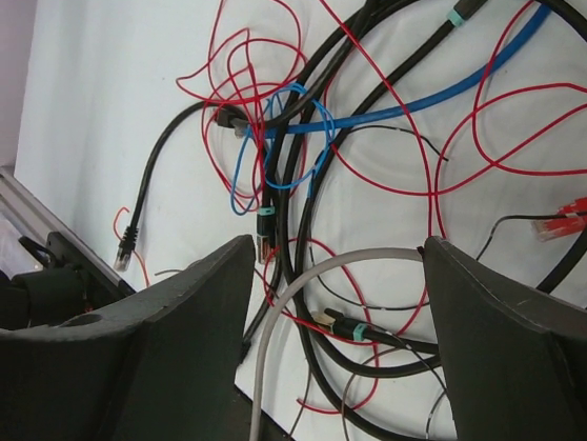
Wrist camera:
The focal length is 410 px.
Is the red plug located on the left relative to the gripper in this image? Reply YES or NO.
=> NO
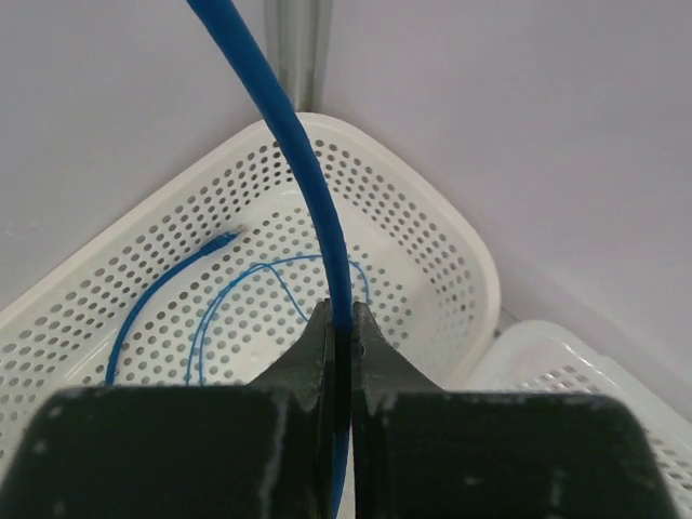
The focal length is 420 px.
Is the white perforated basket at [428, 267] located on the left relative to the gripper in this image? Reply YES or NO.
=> NO
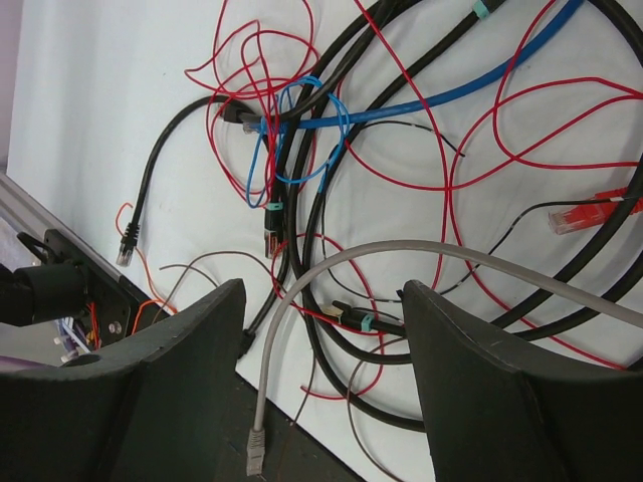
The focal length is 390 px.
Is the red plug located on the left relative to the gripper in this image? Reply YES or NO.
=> NO
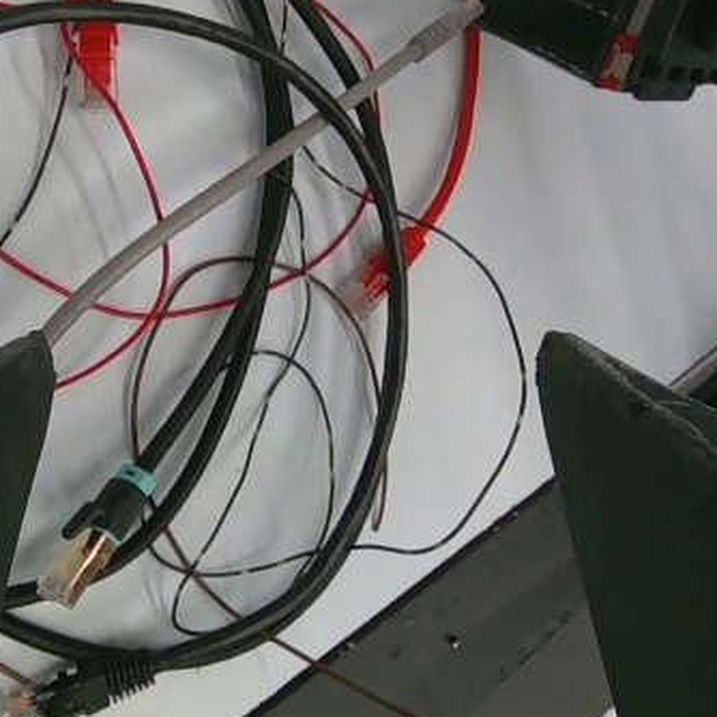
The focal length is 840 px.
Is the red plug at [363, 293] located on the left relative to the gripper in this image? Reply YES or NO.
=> NO
